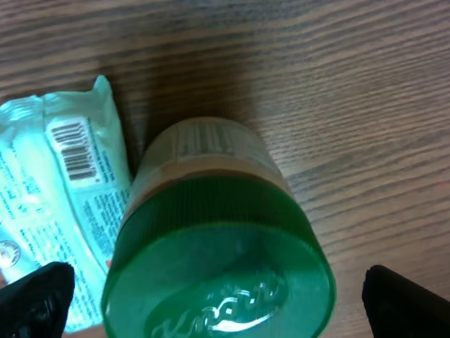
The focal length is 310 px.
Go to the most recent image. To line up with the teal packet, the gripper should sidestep left.
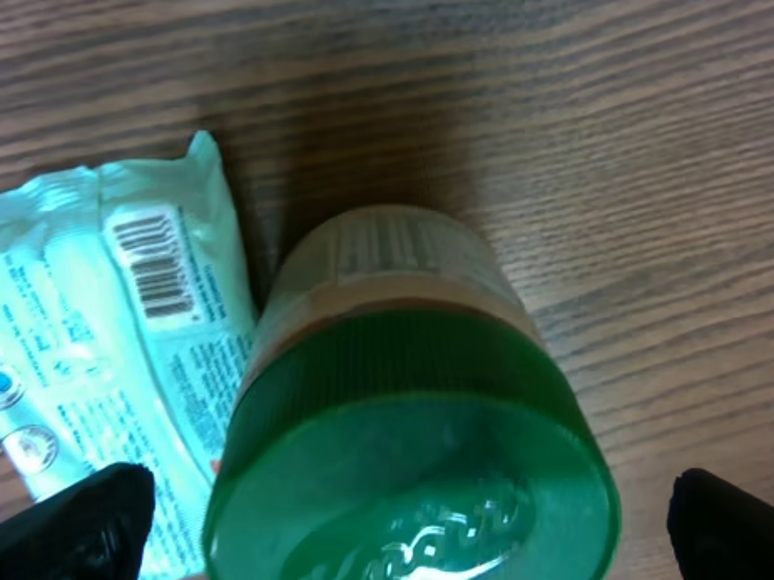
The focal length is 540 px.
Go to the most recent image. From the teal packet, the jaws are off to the right as seen in the photo.
